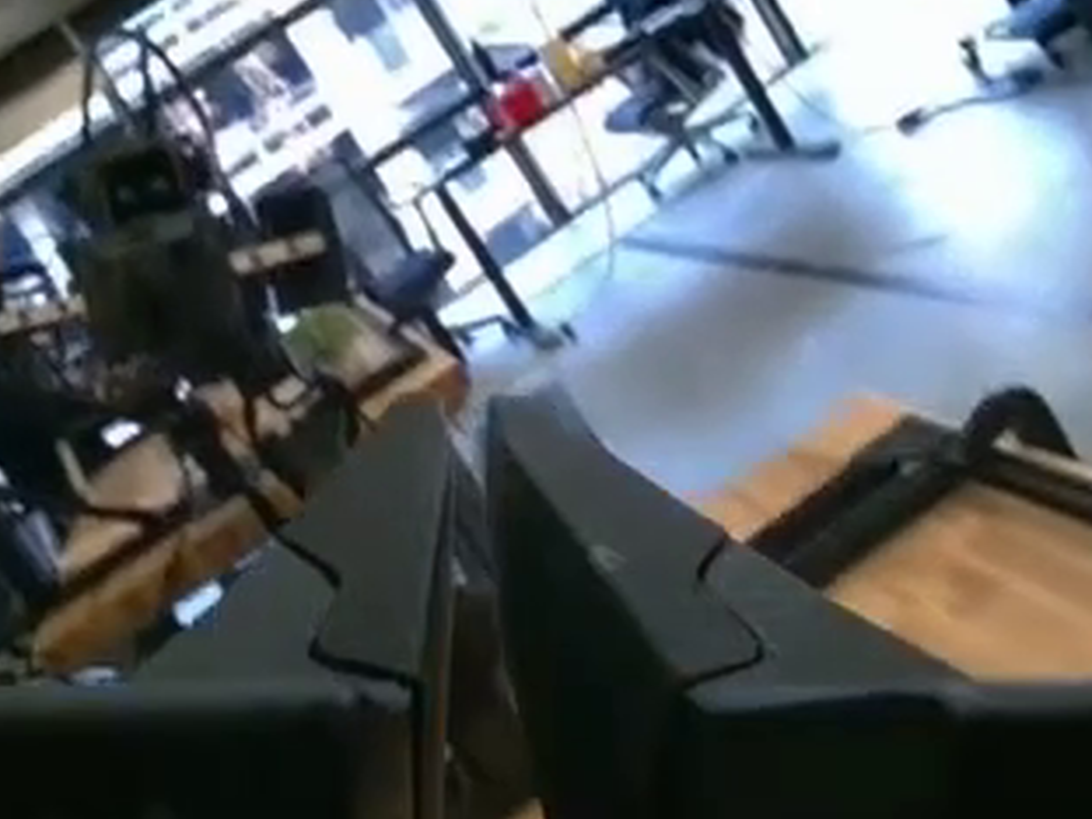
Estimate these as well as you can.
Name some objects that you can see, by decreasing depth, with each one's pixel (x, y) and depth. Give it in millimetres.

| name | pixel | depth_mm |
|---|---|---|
| red object | [519, 103] | 4508 |
| yellow object | [565, 61] | 4504 |
| wooden desk | [92, 624] | 1640 |

